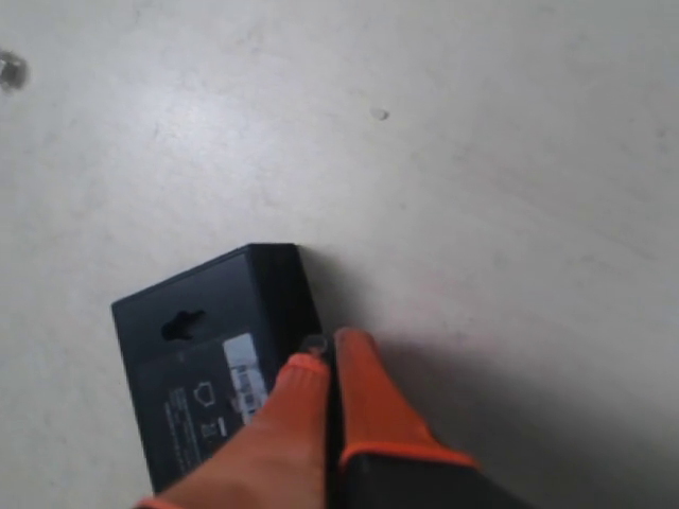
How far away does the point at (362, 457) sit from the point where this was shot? 70 millimeters
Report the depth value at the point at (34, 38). 204 millimeters
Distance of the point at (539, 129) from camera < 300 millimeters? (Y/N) Y
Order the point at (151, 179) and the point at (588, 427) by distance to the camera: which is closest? the point at (588, 427)
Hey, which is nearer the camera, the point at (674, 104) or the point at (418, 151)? the point at (674, 104)
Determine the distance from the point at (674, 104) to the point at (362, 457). 94 millimeters
